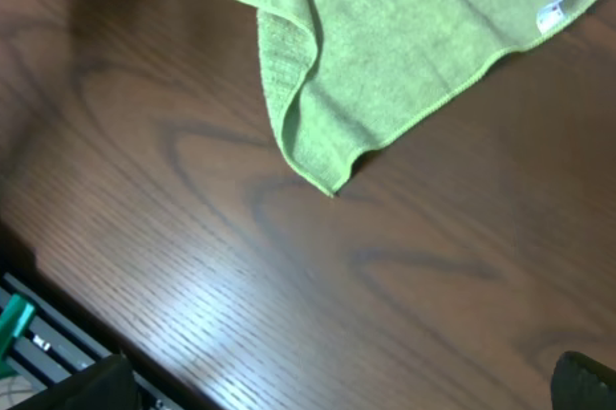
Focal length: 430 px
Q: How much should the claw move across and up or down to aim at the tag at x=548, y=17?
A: right 0.159 m, then up 0.082 m
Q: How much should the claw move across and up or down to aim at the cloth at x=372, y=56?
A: right 0.026 m, then up 0.054 m
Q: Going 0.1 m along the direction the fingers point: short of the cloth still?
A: yes
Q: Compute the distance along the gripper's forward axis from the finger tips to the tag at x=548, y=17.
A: 0.292 m
